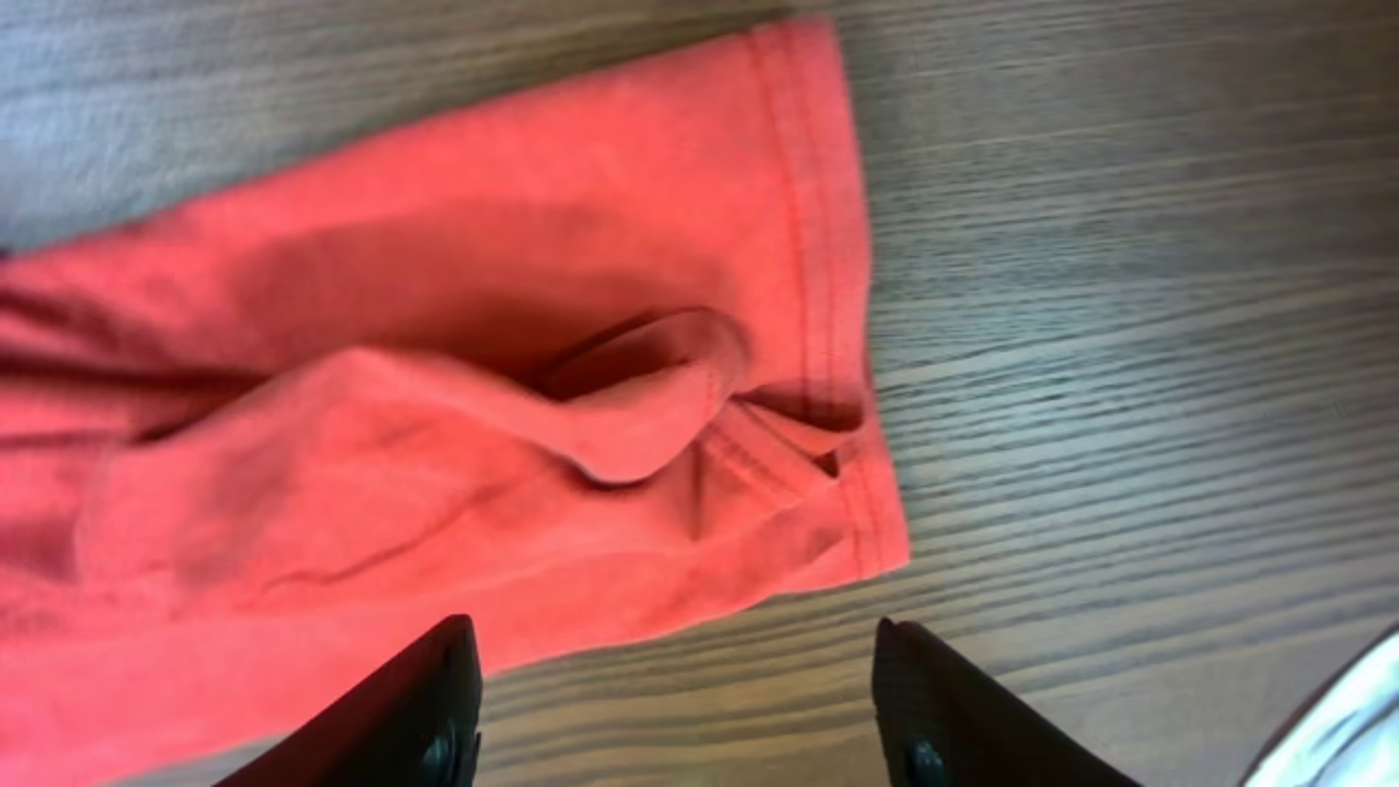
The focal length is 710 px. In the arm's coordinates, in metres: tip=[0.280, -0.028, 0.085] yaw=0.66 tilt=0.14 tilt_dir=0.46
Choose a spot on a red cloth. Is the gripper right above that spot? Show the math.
Red cloth: pixel (449, 379)
Where the gripper would land: (652, 415)
Error right in the picture ≈ -0.043 m
Error up in the picture ≈ 0.007 m
Picture right, in the arm's axes = (cos(yaw), sin(yaw)) = (cos(0.66), sin(0.66)) = (0.790, 0.613)
Picture up, in the arm's axes = (-sin(yaw), cos(yaw)) = (-0.613, 0.790)
Move = error right * picture right + error up * picture up = -0.043 * (0.790, 0.613) + 0.007 * (-0.613, 0.790) = (-0.038, -0.021) m
New position = tip + move = (0.280, -0.028) + (-0.038, -0.021) = (0.242, -0.049) m
Distance to move = sqrt((-0.038)^2 + (-0.021)^2) = 0.043 m
Lined up (within 0.02 m)? 0.043 >= 0.02, so no
